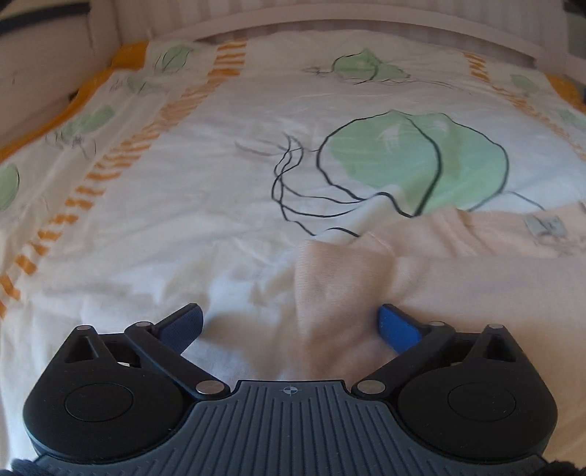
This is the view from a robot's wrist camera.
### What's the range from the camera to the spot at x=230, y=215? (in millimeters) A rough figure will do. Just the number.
220

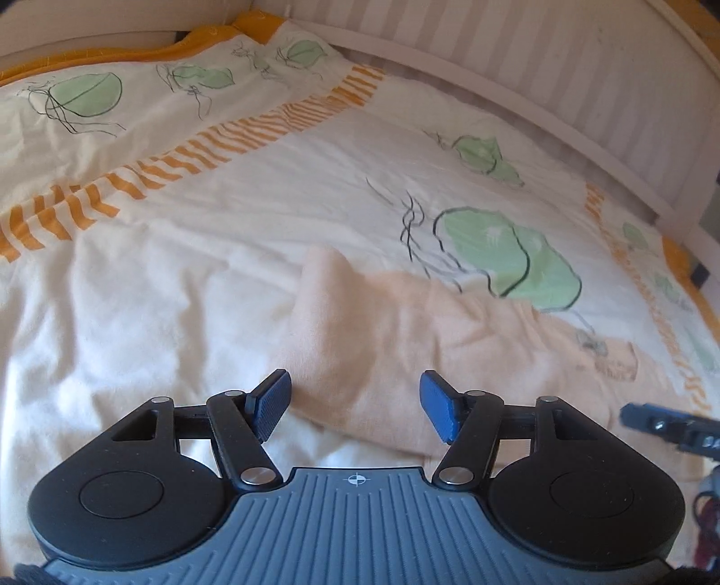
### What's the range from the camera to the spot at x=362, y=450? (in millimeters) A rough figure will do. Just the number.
163

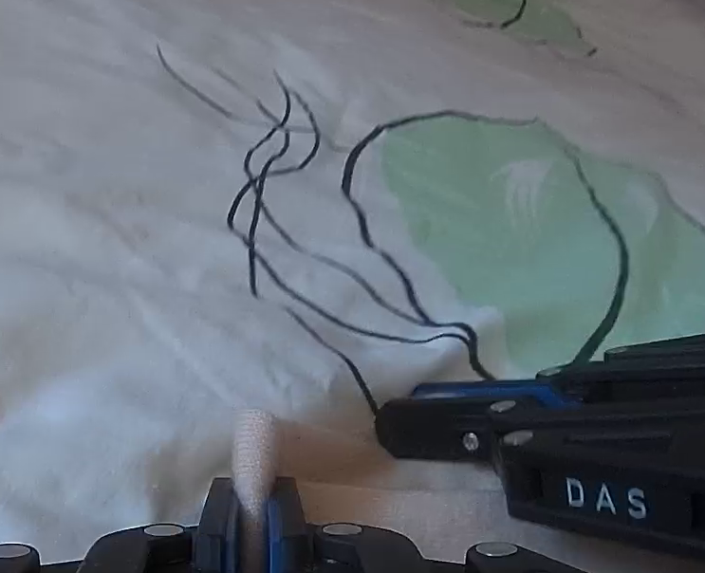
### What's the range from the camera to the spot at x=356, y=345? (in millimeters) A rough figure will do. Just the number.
210

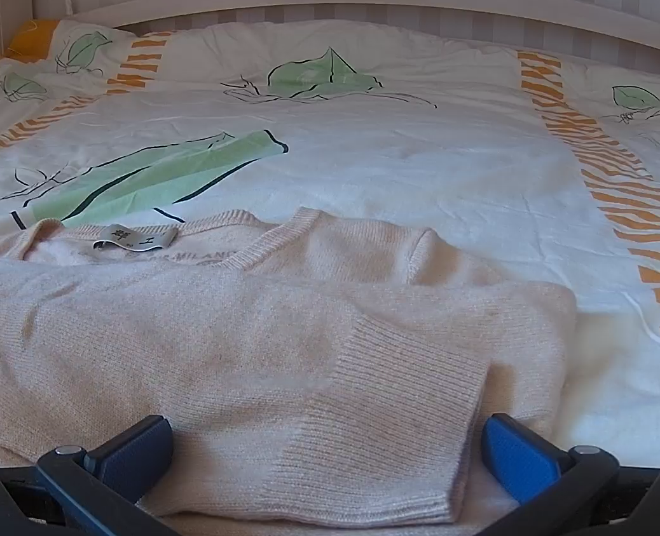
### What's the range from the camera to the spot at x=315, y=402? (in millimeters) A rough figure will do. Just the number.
136

